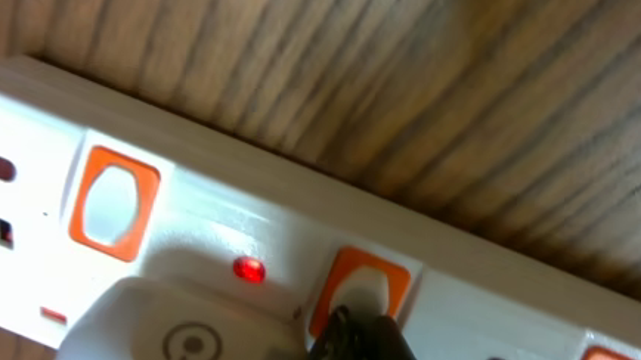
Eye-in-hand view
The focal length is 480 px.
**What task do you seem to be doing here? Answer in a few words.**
Pressing a power strip switch.

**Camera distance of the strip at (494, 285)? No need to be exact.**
95 mm

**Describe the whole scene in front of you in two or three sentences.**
A white power strip with orange-framed white switches lies diagonally across a brown wood-grain surface. A red light glows on the strip, and a white plug or adapter with a round marking sits in front of it. A dark gripper tip is at the bottom edge, right by one of the switches.

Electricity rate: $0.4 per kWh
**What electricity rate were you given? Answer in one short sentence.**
The electricity rate is $0.4 per kWh.

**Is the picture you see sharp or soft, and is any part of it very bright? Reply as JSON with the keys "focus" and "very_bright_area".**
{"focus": "soft", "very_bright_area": true}

